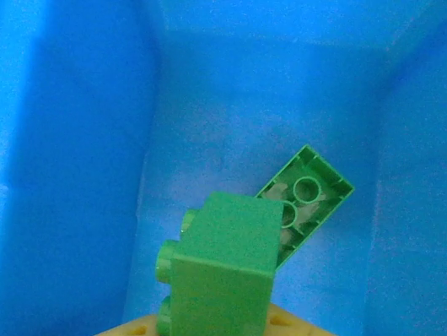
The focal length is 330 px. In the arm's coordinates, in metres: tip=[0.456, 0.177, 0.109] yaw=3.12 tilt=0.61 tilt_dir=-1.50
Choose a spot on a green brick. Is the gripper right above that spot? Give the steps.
Green brick: at (224, 287)
Spot straight below the gripper: (203, 327)
Offset right in the picture ≈ 0.007 m
Offset up in the picture ≈ 0.014 m
Picture right, in the arm's axes = (cos(yaw), sin(yaw)) = (cos(3.12), sin(3.12)) = (-1.000, 0.022)
Picture up, in the arm's axes = (-sin(yaw), cos(yaw)) = (-0.022, -1.000)
Move = offset right × picture right + offset up × picture up = 0.007 × (-1.000, 0.022) + 0.014 × (-0.022, -1.000) = (-0.007, -0.014) m
Target = tip + move = (0.456, 0.177) + (-0.007, -0.014) = (0.449, 0.163) m
Length of the move = √((-0.007)² + (-0.014)²) = 0.016 m
Lined up (within 0.02 m)? 0.016 < 0.02, so yes
